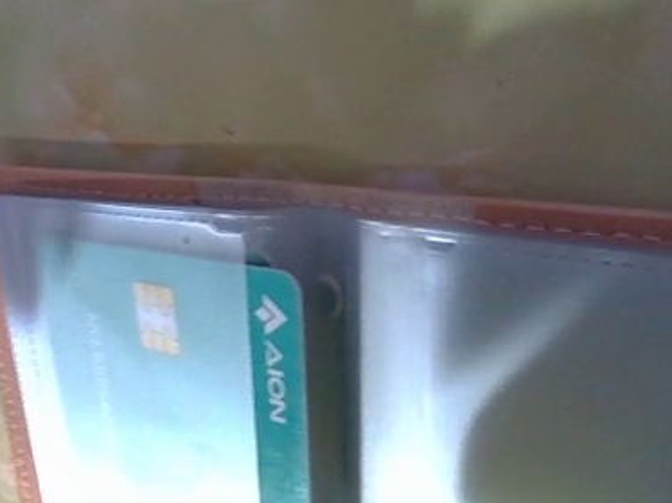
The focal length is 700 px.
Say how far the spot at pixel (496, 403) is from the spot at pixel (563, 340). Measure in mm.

12

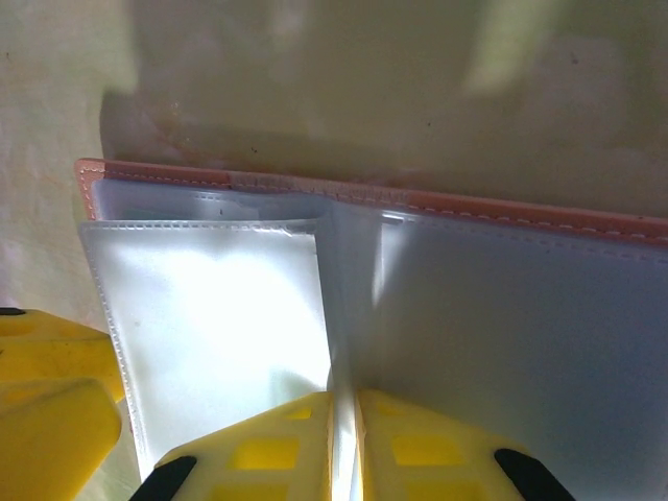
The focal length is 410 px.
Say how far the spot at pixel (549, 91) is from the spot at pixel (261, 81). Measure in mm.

56

